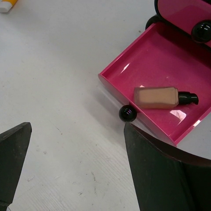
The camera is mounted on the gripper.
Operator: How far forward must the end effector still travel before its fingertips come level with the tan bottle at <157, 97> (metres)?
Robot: Around 0.112 m
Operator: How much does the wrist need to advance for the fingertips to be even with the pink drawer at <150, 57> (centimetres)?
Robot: Around 20.3 cm
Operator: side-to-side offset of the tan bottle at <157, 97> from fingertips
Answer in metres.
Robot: Right 0.126 m
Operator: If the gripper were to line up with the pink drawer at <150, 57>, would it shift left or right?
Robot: Right
